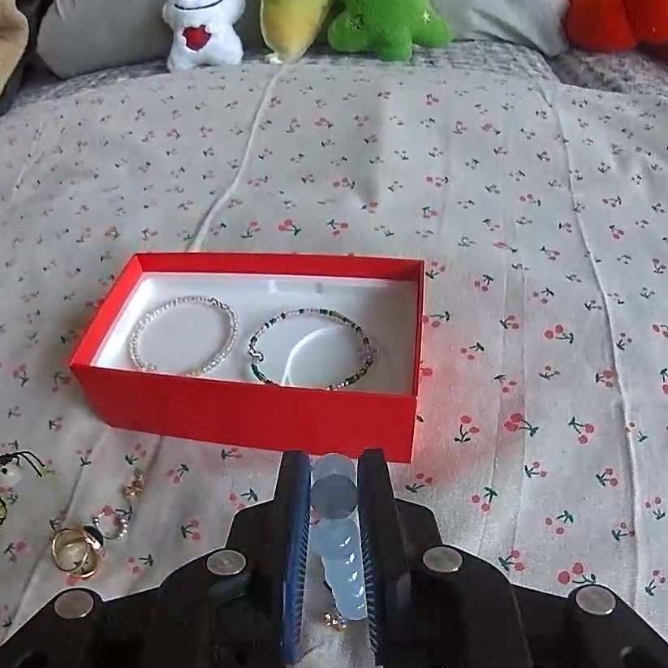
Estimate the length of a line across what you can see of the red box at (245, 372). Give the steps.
Real span ≈ 11.0 cm
Edge pixels: (238, 446), (257, 253)
Apparent span = √((257 − 238)² + (446 − 253)²) = 194 px
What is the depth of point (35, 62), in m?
0.816
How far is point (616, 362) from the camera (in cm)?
26.8
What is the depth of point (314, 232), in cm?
35.6
